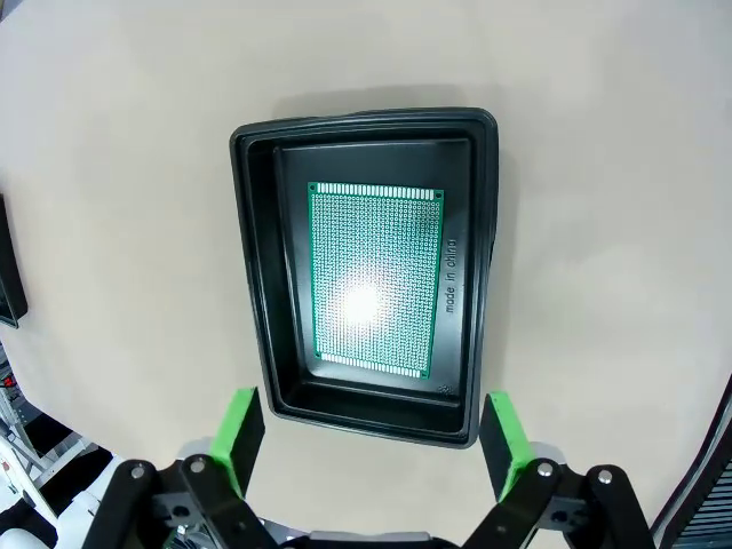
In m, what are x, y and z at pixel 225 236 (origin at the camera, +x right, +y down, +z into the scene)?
(-0.097, -0.034, 0.270)

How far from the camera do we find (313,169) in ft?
0.760

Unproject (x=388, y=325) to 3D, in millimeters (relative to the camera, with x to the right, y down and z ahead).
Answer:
(14, 25, 255)

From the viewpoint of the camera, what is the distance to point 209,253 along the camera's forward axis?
0.279m

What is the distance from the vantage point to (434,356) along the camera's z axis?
25.3 centimetres

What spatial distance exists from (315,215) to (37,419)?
2043 mm

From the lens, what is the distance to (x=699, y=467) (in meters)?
0.219

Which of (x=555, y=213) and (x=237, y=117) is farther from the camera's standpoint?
(x=237, y=117)

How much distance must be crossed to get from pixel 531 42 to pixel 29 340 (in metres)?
0.660

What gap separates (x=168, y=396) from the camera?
35.7cm

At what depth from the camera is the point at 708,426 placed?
208mm

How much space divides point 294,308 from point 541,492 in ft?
0.692

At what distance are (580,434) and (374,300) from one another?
0.556 ft

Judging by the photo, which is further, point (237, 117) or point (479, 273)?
point (237, 117)

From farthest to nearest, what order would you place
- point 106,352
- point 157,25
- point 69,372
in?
point 69,372
point 106,352
point 157,25

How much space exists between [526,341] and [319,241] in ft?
0.456

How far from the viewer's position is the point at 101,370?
15.21 inches

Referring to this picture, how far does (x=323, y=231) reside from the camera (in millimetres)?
244

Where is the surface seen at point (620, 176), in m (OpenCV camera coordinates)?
(0.134, -0.057, 0.183)

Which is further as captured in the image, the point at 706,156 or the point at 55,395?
the point at 55,395

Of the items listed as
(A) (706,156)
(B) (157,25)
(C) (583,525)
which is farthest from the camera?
(B) (157,25)

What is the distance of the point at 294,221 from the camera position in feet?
0.812

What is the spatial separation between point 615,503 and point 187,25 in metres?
0.326
